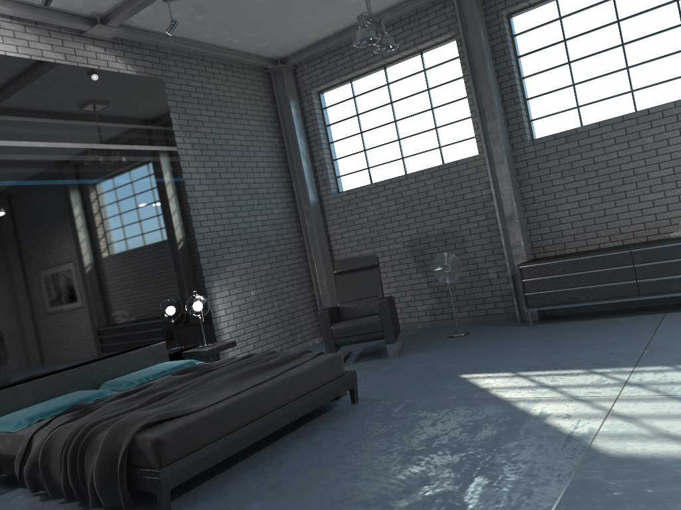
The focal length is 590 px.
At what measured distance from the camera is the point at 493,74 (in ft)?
21.7

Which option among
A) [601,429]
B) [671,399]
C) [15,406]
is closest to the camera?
[601,429]

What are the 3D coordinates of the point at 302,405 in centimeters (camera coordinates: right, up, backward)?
(-26, -105, -411)

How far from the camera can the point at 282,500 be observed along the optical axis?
10.1ft

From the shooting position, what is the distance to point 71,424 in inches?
151

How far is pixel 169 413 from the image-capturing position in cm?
350

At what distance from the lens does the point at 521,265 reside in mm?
6381

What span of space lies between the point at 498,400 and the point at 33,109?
15.4 feet

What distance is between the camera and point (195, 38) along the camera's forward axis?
693cm

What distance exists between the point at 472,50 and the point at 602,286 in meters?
2.98

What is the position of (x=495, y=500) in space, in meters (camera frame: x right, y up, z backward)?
(0.68, -1.08, -2.60)

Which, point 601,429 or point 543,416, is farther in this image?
point 543,416

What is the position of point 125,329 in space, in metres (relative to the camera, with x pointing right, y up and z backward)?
(-2.10, -0.72, -5.75)

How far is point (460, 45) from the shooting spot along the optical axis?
699cm

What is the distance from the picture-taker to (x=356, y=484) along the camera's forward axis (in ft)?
10.1

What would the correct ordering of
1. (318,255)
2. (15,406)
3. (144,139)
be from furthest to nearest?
(318,255)
(144,139)
(15,406)

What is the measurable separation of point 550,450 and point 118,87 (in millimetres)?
5347

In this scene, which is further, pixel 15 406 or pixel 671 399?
pixel 15 406

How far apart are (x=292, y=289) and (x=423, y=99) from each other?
120 inches

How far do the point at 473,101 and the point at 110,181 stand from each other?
401cm

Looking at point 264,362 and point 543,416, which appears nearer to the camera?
point 543,416

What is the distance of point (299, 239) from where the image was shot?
835 centimetres

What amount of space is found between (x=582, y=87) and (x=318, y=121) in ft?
11.5
